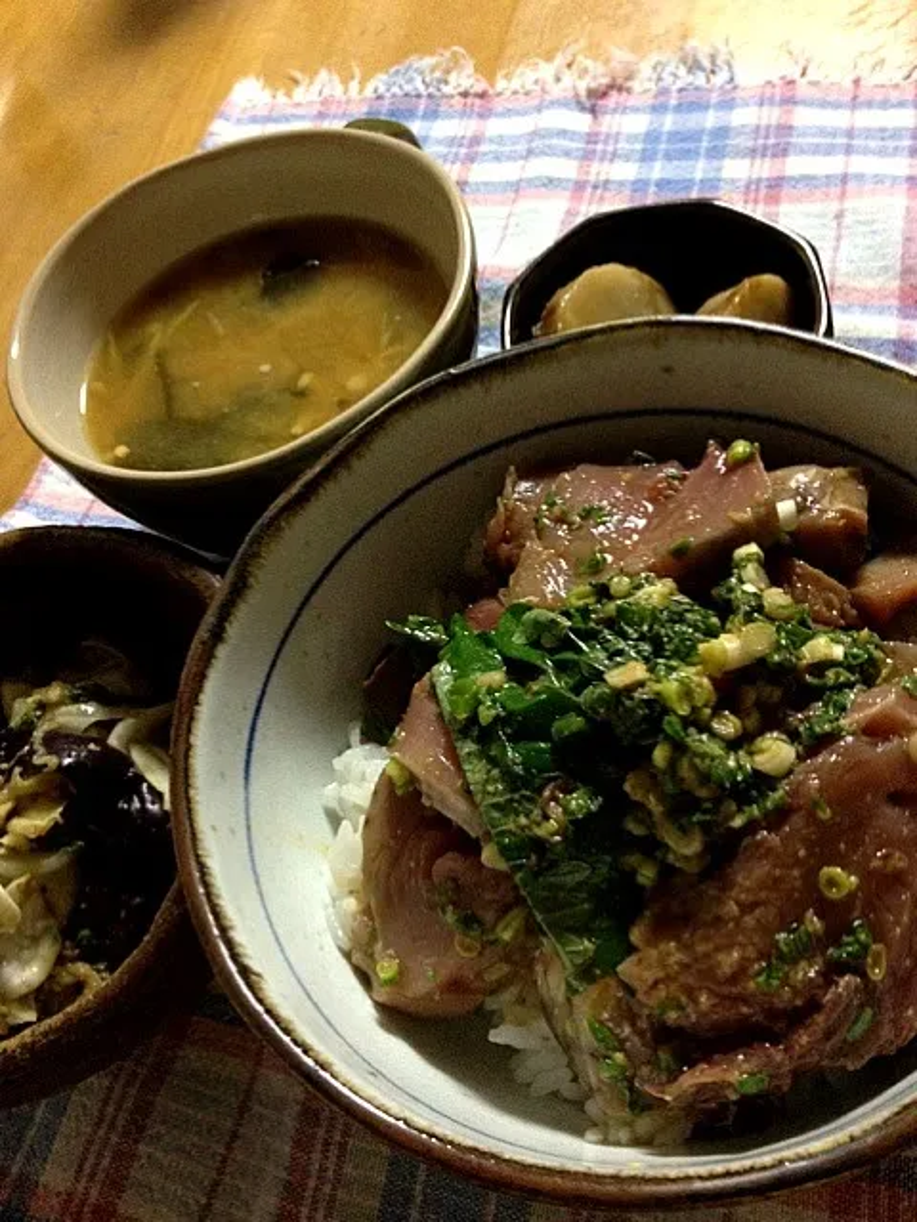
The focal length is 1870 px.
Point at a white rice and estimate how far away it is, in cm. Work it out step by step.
Pixel: (503, 1003)
Edge pixels: (323, 793), (621, 1144)
Size in the image = √((621 - 323)² + (1144 - 793)²) = 460 px
Real size ≈ 9.6 cm
Distance from the camera = focal length · real size / size in the image = 1870 · 9.6 / 460 = 39.0 cm
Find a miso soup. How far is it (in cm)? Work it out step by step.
Pixel: (258, 344)
Edge pixels: (86, 424), (430, 264)
Size in the image = √((430 - 86)² + (424 - 264)²) = 379 px
Real size ≈ 10.0 cm
Distance from the camera = focal length · real size / size in the image = 1870 · 10.0 / 379 = 49.3 cm
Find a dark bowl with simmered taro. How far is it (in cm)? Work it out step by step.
Pixel: (671, 272)
Edge pixels: (507, 291), (820, 264)
Size in the image = √((820 - 507)² + (291 - 264)²) = 314 px
Real size ≈ 8.3 cm
Distance from the camera = focal length · real size / size in the image = 1870 · 8.3 / 314 = 49.4 cm
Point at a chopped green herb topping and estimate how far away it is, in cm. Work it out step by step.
Pixel: (637, 736)
Edge pixels: (488, 831), (870, 632)
Size in the image = √((870 - 488)² + (831 - 632)²) = 431 px
Real size ≈ 8.4 cm
Distance from the camera = focal length · real size / size in the image = 1870 · 8.4 / 431 = 36.4 cm
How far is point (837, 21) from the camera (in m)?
0.60
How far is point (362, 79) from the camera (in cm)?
64.5
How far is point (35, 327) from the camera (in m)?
0.48
